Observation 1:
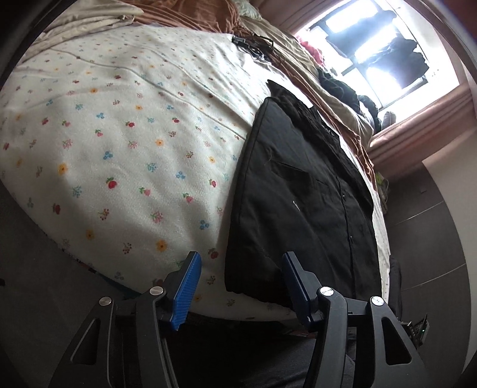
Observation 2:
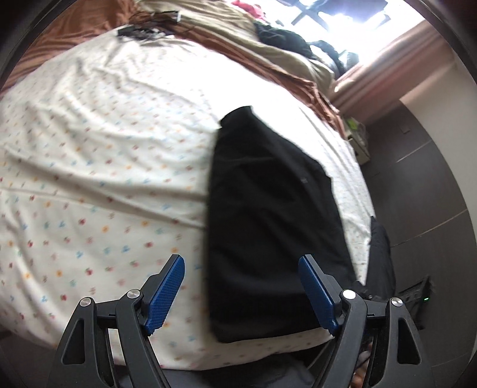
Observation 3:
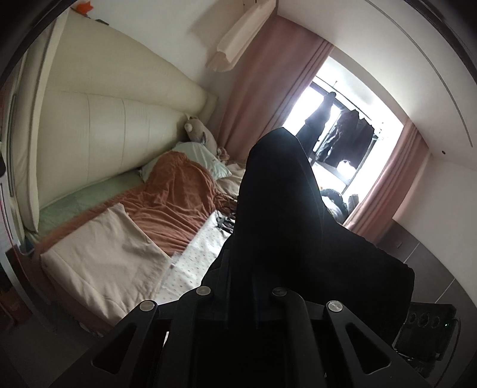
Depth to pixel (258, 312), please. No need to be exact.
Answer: 7 cm
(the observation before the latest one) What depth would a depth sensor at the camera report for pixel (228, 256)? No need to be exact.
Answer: 18 cm
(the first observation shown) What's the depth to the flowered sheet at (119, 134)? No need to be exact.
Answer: 10 cm
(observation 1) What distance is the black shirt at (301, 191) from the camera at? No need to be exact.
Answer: 22 cm
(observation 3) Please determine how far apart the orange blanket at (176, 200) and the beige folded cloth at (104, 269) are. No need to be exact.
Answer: 58 cm
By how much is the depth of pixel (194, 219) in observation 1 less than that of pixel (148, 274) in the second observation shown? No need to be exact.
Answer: 5 cm
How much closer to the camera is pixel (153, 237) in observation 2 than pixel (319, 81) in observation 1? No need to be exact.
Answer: 85 cm
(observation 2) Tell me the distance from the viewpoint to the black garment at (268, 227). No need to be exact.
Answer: 20 cm
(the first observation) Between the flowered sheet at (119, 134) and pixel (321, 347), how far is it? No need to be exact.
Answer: 15 cm
